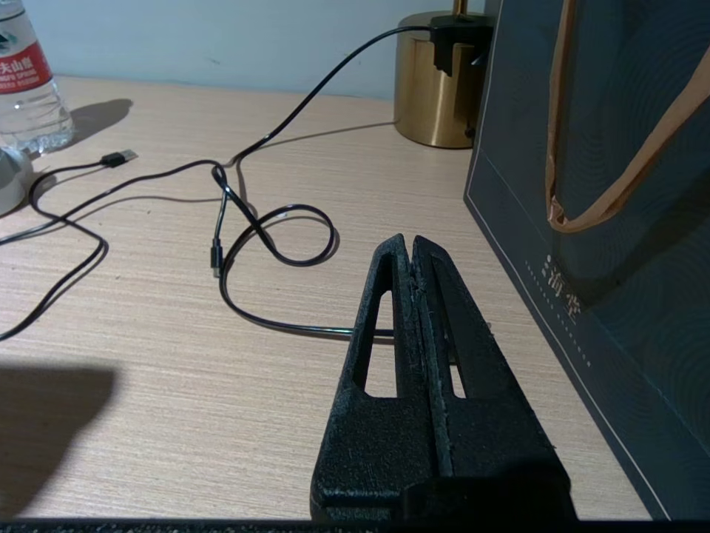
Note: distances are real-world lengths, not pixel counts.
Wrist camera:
The distance from the point at (701, 277) to the point at (527, 186) is 13.4 centimetres.
The distance from the point at (333, 479) to the point at (530, 52) is 27.6 centimetres.
The distance from the point at (662, 486) to the point at (243, 383) is 21.7 centimetres.
